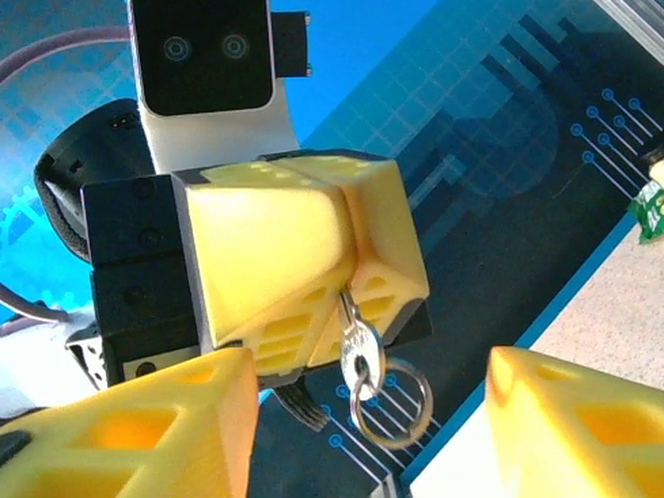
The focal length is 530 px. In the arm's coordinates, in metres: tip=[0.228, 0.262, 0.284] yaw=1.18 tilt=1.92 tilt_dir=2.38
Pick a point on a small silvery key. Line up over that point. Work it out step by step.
Small silvery key: at (359, 352)
Going straight down, the gripper lands at: (371, 375)
Gap right in the image ≈ 0.000 m
Gap up in the image ≈ 0.005 m
Image right, in the arm's axes = (cos(yaw), sin(yaw)) = (cos(1.18), sin(1.18)) = (0.381, 0.925)
Image up, in the arm's axes = (-sin(yaw), cos(yaw)) = (-0.925, 0.381)
Move = gap right × image right + gap up × image up = 0.000 × (0.381, 0.925) + 0.005 × (-0.925, 0.381) = (-0.005, 0.002) m
Target = tip + move = (0.228, 0.262) + (-0.005, 0.002) = (0.223, 0.264) m
Length of the move = √((-0.005)² + 0.002²) = 0.005 m
Lined up already (within 0.02 m)? 0.005 < 0.02, so yes
